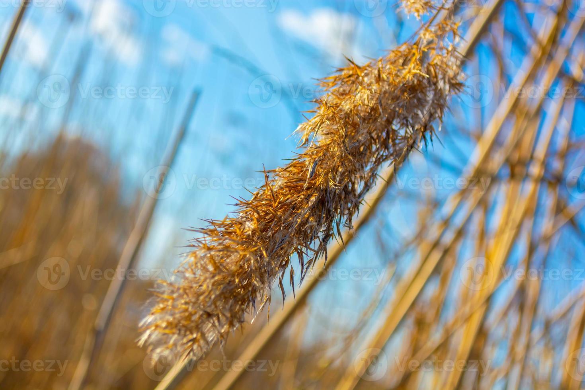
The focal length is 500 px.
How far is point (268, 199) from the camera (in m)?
0.262
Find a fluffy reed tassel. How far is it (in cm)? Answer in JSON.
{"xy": [307, 191], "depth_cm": 26.0}
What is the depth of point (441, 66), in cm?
29.1
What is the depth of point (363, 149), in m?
0.274
